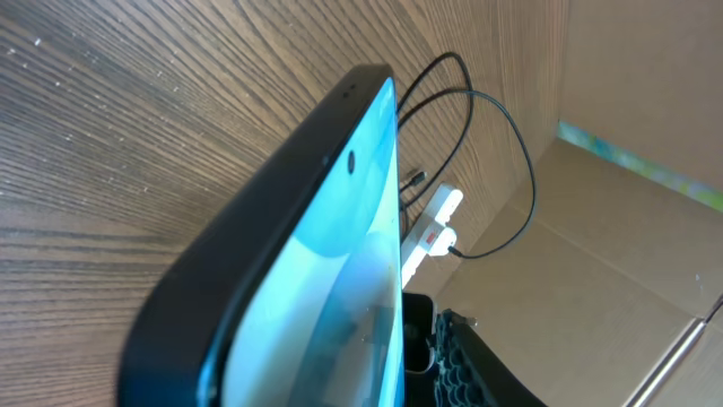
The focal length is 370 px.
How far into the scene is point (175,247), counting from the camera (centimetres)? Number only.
28.3

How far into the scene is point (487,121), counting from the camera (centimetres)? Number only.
57.8

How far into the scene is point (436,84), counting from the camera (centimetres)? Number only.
41.9

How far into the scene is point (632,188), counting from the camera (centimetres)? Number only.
85.4

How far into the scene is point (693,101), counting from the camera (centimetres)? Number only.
58.5

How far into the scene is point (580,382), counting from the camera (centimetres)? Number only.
76.5

